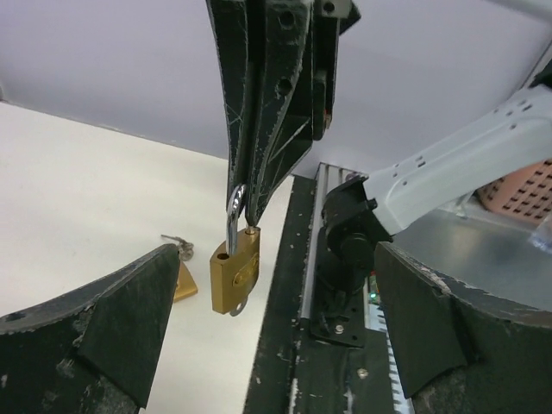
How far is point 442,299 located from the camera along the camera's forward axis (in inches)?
3.43

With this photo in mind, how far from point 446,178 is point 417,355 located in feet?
0.887

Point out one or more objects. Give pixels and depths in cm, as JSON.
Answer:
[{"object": "padlock", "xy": [235, 275], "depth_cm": 19.7}]

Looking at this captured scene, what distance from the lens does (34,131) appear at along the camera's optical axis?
0.603 meters

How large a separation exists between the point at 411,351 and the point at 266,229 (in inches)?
16.91

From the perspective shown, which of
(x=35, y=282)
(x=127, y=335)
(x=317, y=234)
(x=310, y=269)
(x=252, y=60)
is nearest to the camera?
(x=127, y=335)

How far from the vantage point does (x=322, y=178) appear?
2.234ft

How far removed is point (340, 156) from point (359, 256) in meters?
0.366

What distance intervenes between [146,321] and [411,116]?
63.2cm

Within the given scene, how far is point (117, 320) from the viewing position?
0.300 ft

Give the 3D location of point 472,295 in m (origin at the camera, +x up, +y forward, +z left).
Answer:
(-0.023, 0.087, -0.050)

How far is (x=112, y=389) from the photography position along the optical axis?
0.089 meters

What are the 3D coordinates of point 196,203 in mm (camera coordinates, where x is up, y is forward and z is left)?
(4, 544, 137)

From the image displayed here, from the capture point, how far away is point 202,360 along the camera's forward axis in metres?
0.356

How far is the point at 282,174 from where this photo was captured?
0.729 ft

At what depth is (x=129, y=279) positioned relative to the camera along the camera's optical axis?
0.333ft

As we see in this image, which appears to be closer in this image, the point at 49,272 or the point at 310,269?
the point at 49,272

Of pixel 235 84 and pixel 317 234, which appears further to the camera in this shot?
pixel 317 234
